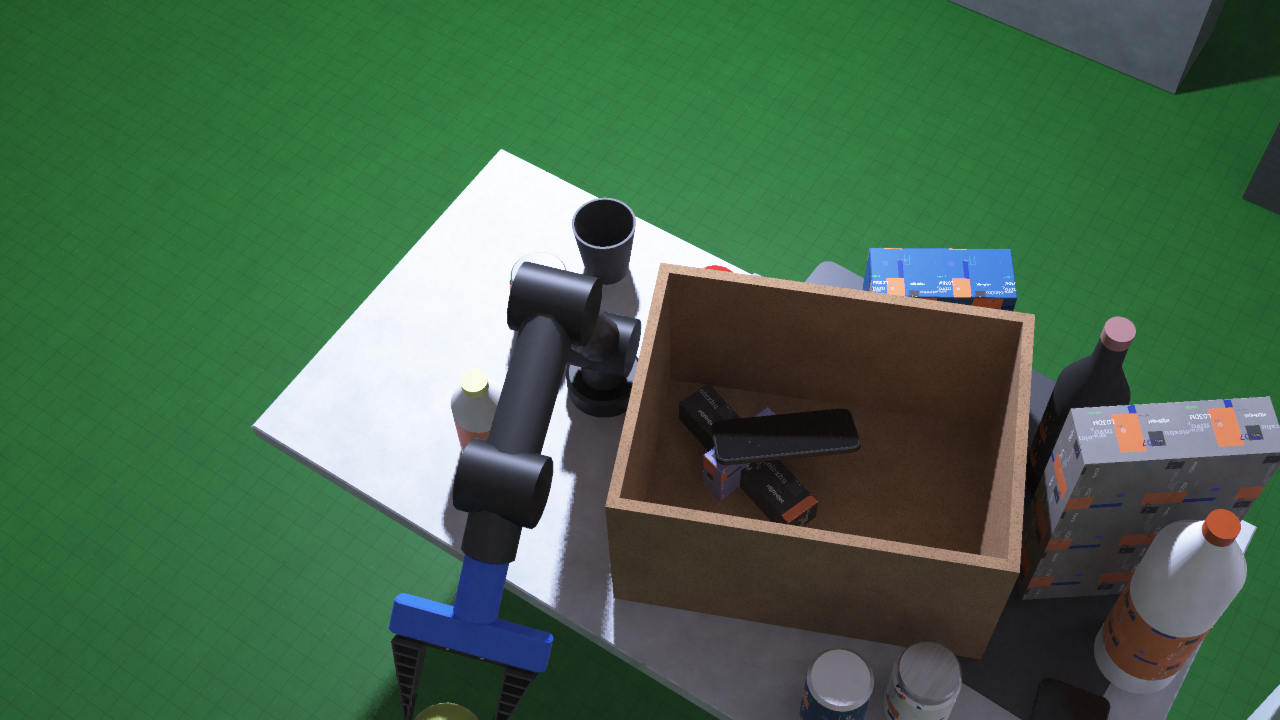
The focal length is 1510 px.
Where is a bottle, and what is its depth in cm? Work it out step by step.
Pixel: (1171, 602)
Opposite edges: (1135, 570), (1211, 627)
Apparent span = √((1211 - 1135)² + (627 - 570)²) = 95 px
Actual span ≈ 8.5 cm
Depth = focal length × actual span / apparent span = 1510 × 8.5 / 95 = 135.1 cm
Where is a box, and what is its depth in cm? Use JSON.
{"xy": [756, 476], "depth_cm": 169.0}
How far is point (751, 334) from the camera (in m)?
1.695
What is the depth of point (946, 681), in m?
1.492
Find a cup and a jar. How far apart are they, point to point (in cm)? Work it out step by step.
Cup: at (605, 231), depth ≈ 189.2 cm
Jar: at (923, 683), depth ≈ 149.2 cm
Difference in the image plane ≈ 57.9 cm
Depth difference = 189.2 - 149.2 = 40.0 cm
Straight-line distance = √(difference in the image plane² + depth difference²) = √(57.9² + 40.0²) = 70.4 cm
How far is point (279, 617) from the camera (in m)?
2.410
